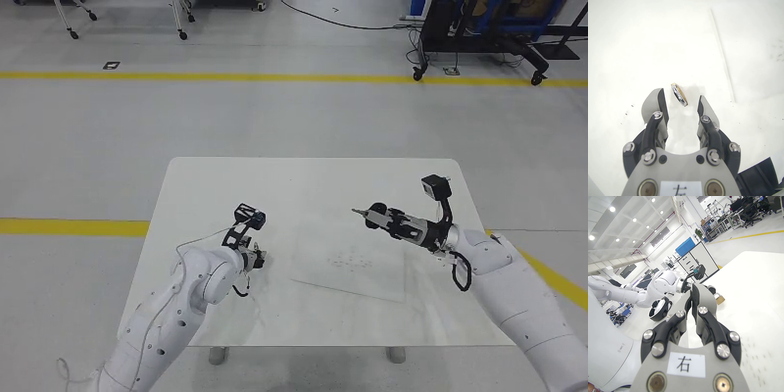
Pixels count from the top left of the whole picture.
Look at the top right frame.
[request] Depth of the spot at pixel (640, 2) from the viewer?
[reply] 16.1 cm
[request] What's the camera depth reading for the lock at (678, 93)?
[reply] 14.8 cm
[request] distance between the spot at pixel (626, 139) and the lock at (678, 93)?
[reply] 16.7 cm
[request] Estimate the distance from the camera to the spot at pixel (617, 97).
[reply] 18.2 cm
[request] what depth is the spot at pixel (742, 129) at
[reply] 19.3 cm
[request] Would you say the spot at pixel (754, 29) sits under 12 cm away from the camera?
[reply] no
